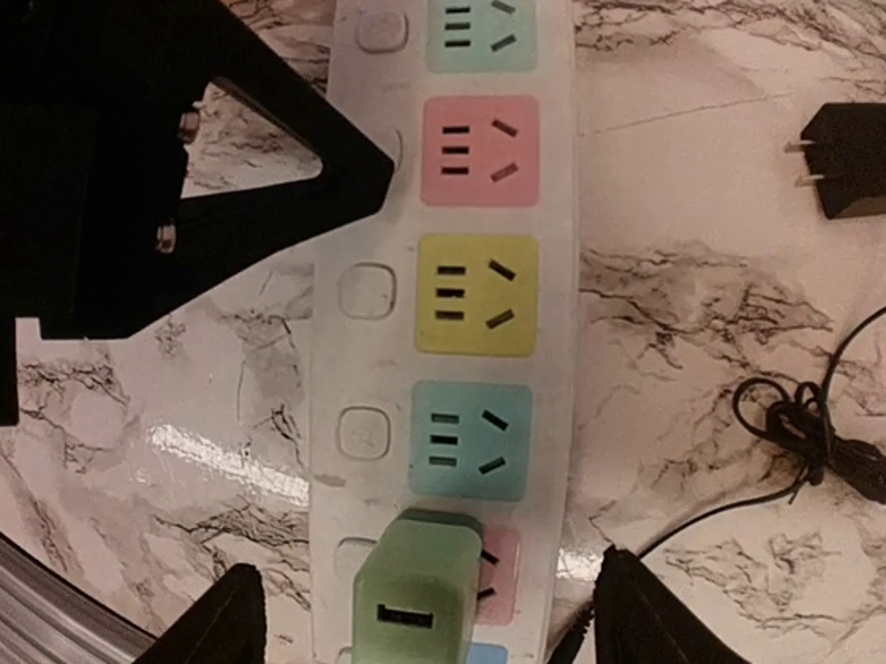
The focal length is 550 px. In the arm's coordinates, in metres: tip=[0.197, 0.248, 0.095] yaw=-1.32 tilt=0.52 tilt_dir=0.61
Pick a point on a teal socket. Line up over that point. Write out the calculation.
Teal socket: at (469, 426)
Going straight down, the gripper lands at: (454, 523)
Offset right in the image: about 0.002 m
Offset up in the image: about 0.022 m
Image right, in the arm's axes = (cos(yaw), sin(yaw)) = (cos(-1.32), sin(-1.32)) = (0.248, -0.969)
Image up, in the arm's axes = (-sin(yaw), cos(yaw)) = (0.969, 0.248)
Move = offset right * image right + offset up * image up = 0.002 * (0.248, -0.969) + 0.022 * (0.969, 0.248) = (0.022, 0.004) m
Target = tip + move = (0.197, 0.248) + (0.022, 0.004) = (0.219, 0.252) m
Distance to move = sqrt(0.022^2 + 0.004^2) = 0.022 m
Lined up before moving (within 0.02 m)? 0.022 >= 0.02, so no
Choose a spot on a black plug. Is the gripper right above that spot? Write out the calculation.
Black plug: at (869, 152)
Going straight down, the gripper lands at: (454, 523)
Offset right in the image: about 0.138 m
Offset up in the image: about 0.105 m
Image right, in the arm's axes = (cos(yaw), sin(yaw)) = (cos(-1.32), sin(-1.32)) = (0.248, -0.969)
Image up, in the arm's axes = (-sin(yaw), cos(yaw)) = (0.969, 0.248)
Move = offset right * image right + offset up * image up = 0.138 * (0.248, -0.969) + 0.105 * (0.969, 0.248) = (0.136, -0.108) m
Target = tip + move = (0.197, 0.248) + (0.136, -0.108) = (0.333, 0.140) m
Distance to move = sqrt(0.136^2 + (-0.108)^2) = 0.174 m
Lined up (within 0.02 m)? 0.174 >= 0.02, so no
